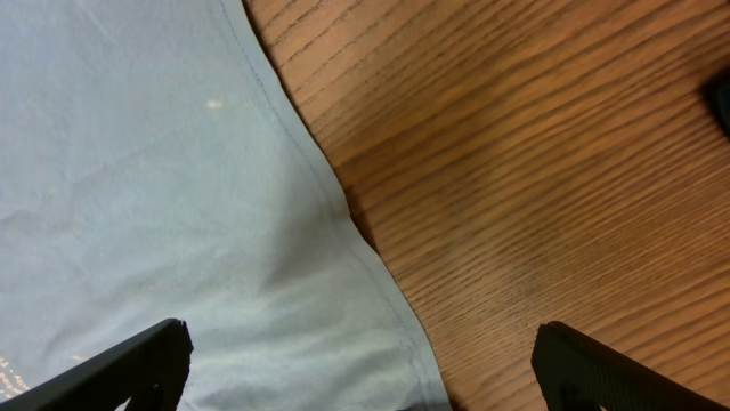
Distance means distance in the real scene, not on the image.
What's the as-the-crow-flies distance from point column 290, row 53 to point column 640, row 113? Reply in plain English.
Just about 17.5 centimetres.
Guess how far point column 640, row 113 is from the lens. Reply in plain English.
Looks like 18.2 centimetres.
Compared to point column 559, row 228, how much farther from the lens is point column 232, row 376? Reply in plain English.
The gap is 3.5 centimetres.
